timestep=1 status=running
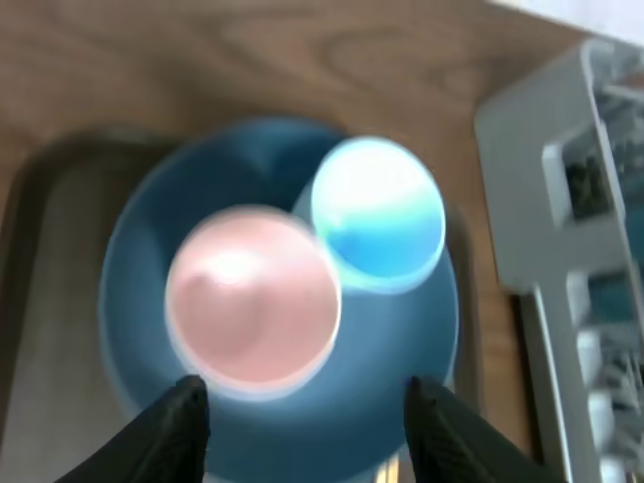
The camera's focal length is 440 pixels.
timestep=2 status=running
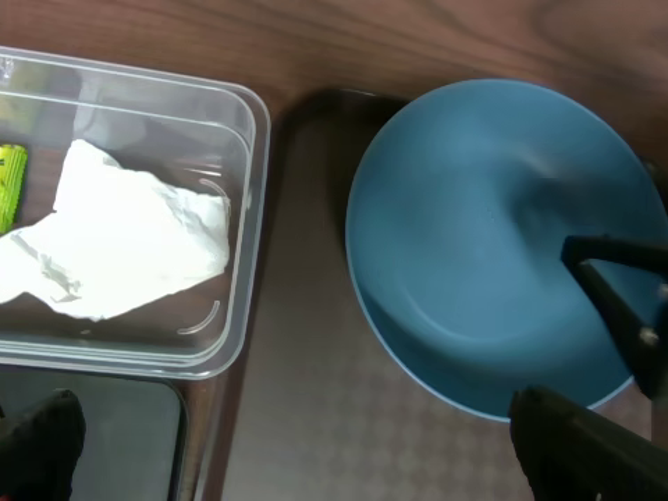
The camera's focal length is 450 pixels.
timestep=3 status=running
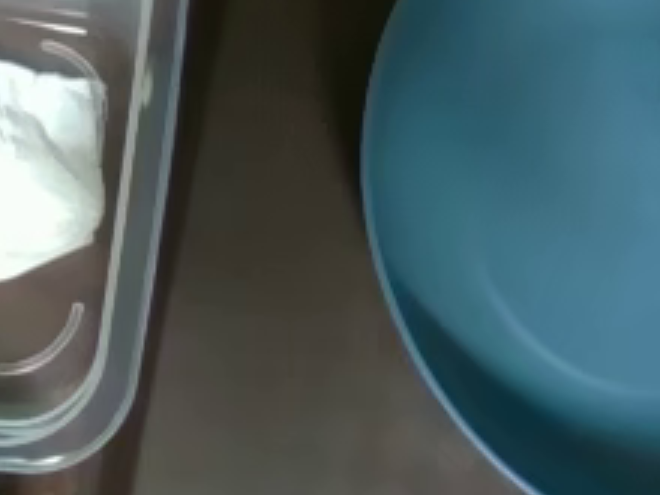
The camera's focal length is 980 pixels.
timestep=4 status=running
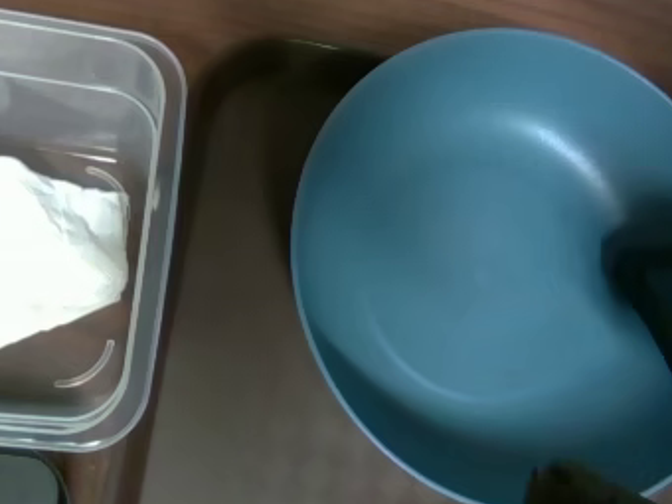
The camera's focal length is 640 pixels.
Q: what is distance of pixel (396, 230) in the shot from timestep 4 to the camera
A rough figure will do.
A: Approximately 312 millimeters
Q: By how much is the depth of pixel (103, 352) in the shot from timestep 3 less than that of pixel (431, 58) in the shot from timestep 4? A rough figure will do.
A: 53 millimeters
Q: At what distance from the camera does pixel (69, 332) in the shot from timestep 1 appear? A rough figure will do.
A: Approximately 227 millimeters
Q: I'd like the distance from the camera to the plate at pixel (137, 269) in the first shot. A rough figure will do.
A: Approximately 224 millimeters
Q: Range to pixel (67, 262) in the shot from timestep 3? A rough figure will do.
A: Approximately 277 millimeters
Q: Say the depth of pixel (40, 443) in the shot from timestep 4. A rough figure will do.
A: Approximately 234 millimeters
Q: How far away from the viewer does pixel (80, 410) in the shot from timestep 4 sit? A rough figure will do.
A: Approximately 257 millimeters
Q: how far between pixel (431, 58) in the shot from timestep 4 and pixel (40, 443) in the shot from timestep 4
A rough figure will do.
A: Approximately 230 millimeters
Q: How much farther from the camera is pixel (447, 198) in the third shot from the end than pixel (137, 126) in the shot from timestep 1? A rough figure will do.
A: 47 millimeters
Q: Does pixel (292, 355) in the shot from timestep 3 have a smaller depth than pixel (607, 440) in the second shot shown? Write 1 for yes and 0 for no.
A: 0
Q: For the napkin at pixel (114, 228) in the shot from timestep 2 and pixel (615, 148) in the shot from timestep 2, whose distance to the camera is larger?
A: Pixel (615, 148) in the shot from timestep 2
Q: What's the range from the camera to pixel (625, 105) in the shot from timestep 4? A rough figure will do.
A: Approximately 316 millimeters
